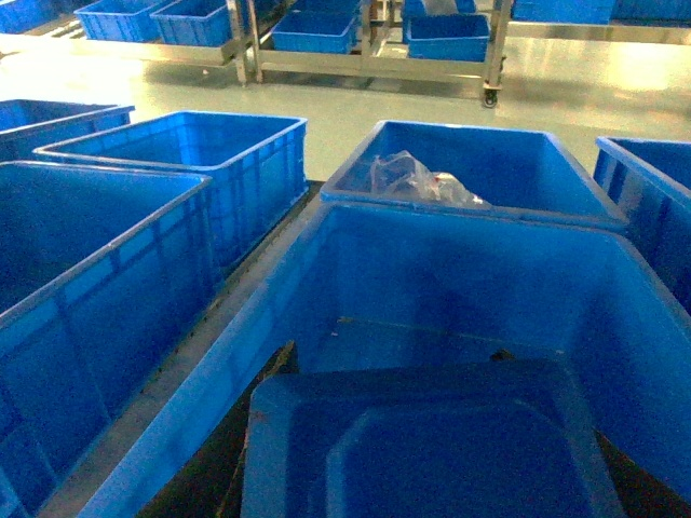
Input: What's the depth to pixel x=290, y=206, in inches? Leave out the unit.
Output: 36.2
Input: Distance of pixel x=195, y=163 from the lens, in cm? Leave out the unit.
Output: 104.5
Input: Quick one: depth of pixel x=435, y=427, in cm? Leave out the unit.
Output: 6.0
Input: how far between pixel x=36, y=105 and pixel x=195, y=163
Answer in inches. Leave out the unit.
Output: 18.3
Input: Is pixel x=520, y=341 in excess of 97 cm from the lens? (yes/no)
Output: No
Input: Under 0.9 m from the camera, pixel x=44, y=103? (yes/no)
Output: No
